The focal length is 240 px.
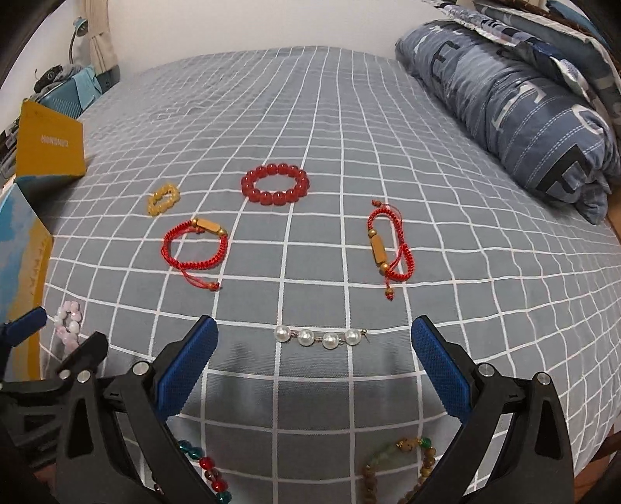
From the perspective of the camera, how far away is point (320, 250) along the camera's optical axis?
201 millimetres

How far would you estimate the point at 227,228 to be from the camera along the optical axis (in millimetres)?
209

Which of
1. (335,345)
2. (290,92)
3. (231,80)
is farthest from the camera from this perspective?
(231,80)

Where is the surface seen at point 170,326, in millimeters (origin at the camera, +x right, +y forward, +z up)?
(-110, 149, -56)

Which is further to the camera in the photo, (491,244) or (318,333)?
(491,244)

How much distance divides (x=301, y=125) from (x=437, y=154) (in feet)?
0.78

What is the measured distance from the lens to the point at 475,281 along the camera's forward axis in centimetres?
18.6

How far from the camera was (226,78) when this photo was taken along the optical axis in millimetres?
585

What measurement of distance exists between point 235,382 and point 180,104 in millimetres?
661

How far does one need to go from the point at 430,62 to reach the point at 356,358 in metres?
0.79

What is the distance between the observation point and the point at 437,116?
50.0 cm

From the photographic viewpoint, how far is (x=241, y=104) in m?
0.44

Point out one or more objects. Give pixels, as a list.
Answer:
- pearl strand (325,339)

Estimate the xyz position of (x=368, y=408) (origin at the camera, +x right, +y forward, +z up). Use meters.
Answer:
(0.034, 0.130, -0.102)

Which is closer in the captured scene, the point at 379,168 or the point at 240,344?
the point at 240,344

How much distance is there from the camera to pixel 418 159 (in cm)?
31.8

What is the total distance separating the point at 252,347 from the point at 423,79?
0.89 metres

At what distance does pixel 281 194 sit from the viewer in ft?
0.77
